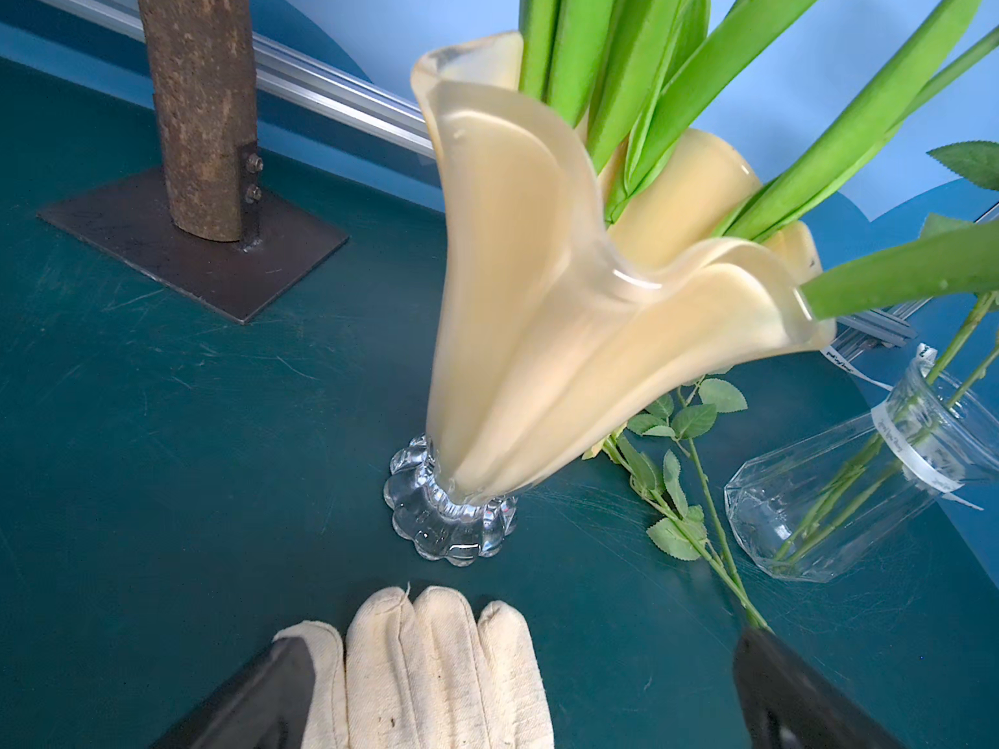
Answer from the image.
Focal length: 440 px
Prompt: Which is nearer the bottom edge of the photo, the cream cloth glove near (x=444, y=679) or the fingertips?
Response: the cream cloth glove near (x=444, y=679)

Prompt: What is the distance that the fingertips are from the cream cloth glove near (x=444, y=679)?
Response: 15.7 cm

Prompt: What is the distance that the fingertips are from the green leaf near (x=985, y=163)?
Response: 38.0 cm

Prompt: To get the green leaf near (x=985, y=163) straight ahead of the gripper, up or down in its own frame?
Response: up

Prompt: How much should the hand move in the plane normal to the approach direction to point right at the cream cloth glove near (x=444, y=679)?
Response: 4.1 cm to the left, 13.4 cm down

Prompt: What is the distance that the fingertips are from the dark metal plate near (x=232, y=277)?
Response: 32.2 cm

